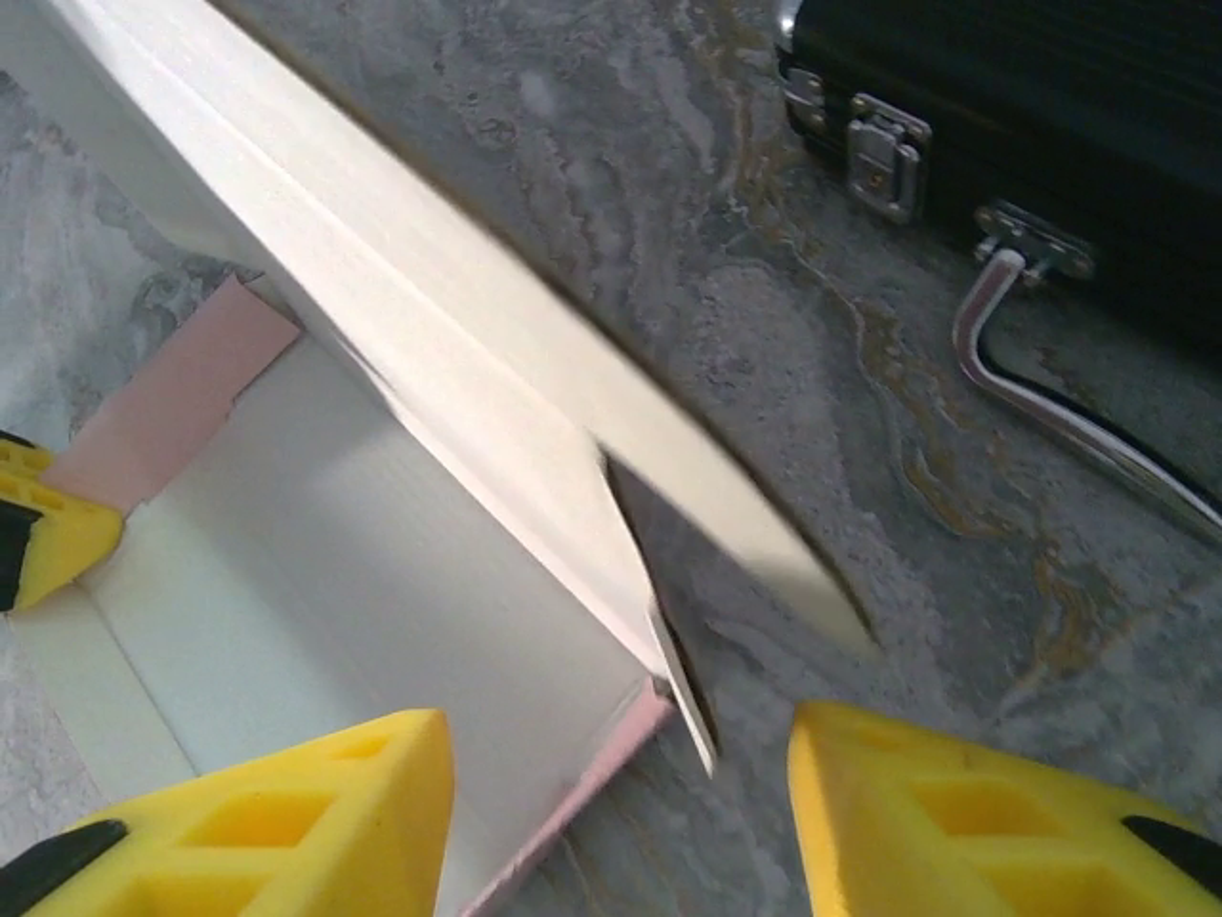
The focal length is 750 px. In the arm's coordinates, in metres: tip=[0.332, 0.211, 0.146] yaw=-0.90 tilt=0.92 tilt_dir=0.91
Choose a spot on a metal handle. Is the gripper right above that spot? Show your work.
Metal handle: pixel (1054, 411)
Spot straight below the gripper: (762, 775)
Offset right in the image ~ 0.091 m
Offset up in the image ~ 0.090 m
Image right, in the arm's axes = (cos(yaw), sin(yaw)) = (cos(-0.90), sin(-0.90)) = (0.622, -0.783)
Image up, in the arm's axes = (-sin(yaw), cos(yaw)) = (0.783, 0.622)
Move = offset right * image right + offset up * image up = 0.091 * (0.622, -0.783) + 0.090 * (0.783, 0.622) = (0.127, -0.015) m
New position = tip + move = (0.332, 0.211) + (0.127, -0.015) = (0.459, 0.196) m
Length of the move = sqrt(0.127**2 + (-0.015)**2) = 0.128 m
Lined up (within 0.02 m)? 0.128 >= 0.02, so no
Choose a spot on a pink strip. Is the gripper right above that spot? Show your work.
Pink strip: pixel (155, 425)
Spot straight below the gripper: (762, 775)
Offset right in the image ~ -0.208 m
Offset up in the image ~ 0.126 m
Image right, in the arm's axes = (cos(yaw), sin(yaw)) = (cos(-0.90), sin(-0.90)) = (0.622, -0.783)
Image up, in the arm's axes = (-sin(yaw), cos(yaw)) = (0.783, 0.622)
Move = offset right * image right + offset up * image up = -0.208 * (0.622, -0.783) + 0.126 * (0.783, 0.622) = (-0.031, 0.241) m
New position = tip + move = (0.332, 0.211) + (-0.031, 0.241) = (0.301, 0.452) m
Length of the move = sqrt((-0.031)**2 + 0.241**2) = 0.243 m
Lined up (within 0.02 m)? 0.243 >= 0.02, so no
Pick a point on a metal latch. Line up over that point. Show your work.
Metal latch: pixel (888, 142)
Spot straight below the gripper: (762, 775)
Offset right in the image ~ 0.059 m
Offset up in the image ~ 0.163 m
Image right, in the arm's axes = (cos(yaw), sin(yaw)) = (cos(-0.90), sin(-0.90)) = (0.622, -0.783)
Image up, in the arm's axes = (-sin(yaw), cos(yaw)) = (0.783, 0.622)
Move = offset right * image right + offset up * image up = 0.059 * (0.622, -0.783) + 0.163 * (0.783, 0.622) = (0.164, 0.055) m
New position = tip + move = (0.332, 0.211) + (0.164, 0.055) = (0.496, 0.266) m
Length of the move = sqrt(0.164**2 + 0.055**2) = 0.173 m
Lined up before the move (within 0.02 m)? 0.173 >= 0.02, so no
